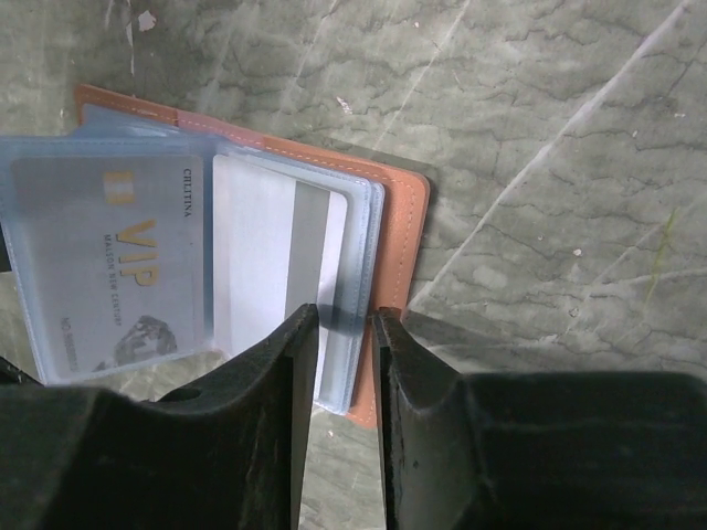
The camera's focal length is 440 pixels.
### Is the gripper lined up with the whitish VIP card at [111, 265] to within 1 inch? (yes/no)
No.

